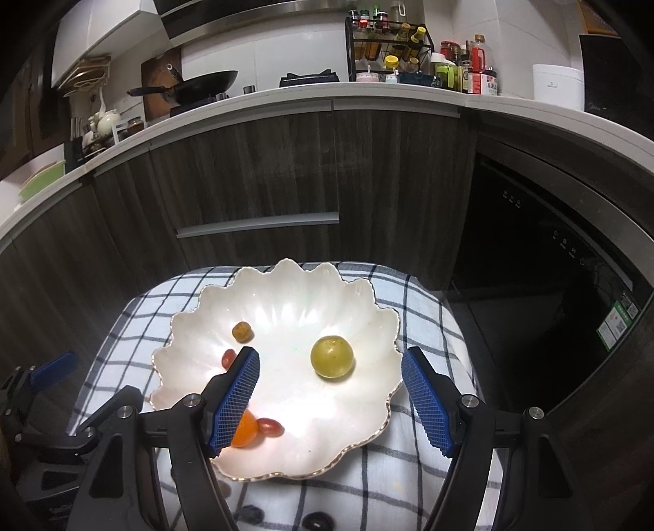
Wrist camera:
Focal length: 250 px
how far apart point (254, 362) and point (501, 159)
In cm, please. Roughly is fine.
64 cm
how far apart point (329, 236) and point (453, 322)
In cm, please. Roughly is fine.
54 cm
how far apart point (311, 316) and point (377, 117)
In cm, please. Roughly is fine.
55 cm
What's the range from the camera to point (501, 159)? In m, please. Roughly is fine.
0.44 m
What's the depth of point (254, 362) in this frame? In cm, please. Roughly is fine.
11 cm
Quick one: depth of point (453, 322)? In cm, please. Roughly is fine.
33 cm
